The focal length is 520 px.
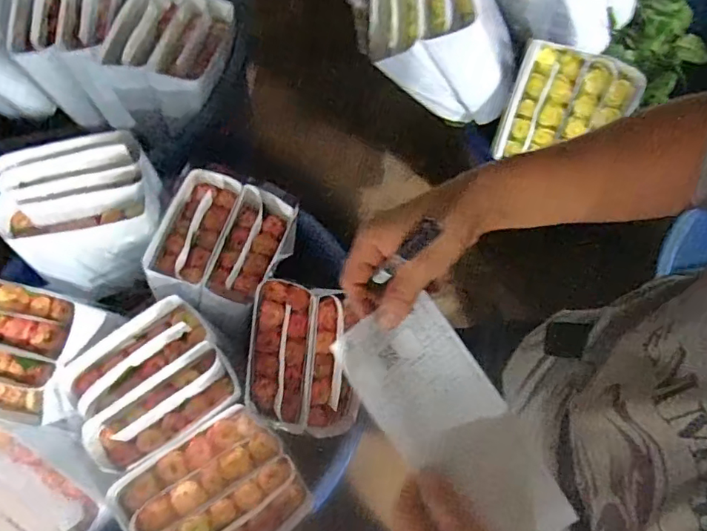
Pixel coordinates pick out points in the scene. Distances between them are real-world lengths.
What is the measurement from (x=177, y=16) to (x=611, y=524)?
1066 millimetres

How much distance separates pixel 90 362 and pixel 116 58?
0.53 metres

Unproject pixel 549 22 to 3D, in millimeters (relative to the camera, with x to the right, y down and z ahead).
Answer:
(350, -428, 906)

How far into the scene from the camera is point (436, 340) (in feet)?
1.31

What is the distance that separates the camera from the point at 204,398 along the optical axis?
0.74m

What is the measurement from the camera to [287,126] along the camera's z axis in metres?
1.44

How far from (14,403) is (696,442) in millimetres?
850

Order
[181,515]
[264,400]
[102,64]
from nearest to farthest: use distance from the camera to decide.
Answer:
[181,515], [264,400], [102,64]

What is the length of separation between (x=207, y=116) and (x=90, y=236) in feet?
2.11

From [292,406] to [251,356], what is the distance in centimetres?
11.5

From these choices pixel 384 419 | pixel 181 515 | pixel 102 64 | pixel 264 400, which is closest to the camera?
pixel 384 419

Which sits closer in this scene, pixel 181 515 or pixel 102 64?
pixel 181 515

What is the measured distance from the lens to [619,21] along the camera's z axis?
0.91 metres

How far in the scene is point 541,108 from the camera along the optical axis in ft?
2.68

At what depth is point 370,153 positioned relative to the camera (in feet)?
4.90

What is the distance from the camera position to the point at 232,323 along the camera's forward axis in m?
0.82

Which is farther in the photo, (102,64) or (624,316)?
(102,64)

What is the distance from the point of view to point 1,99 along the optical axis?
1164mm

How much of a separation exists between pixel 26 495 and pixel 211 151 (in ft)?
2.90

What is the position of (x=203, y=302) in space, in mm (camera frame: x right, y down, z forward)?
(-221, 59, 808)

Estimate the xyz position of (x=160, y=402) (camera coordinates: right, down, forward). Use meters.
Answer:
(-0.264, 0.193, 0.745)

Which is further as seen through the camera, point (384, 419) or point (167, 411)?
point (167, 411)

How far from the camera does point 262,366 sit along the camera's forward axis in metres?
0.78
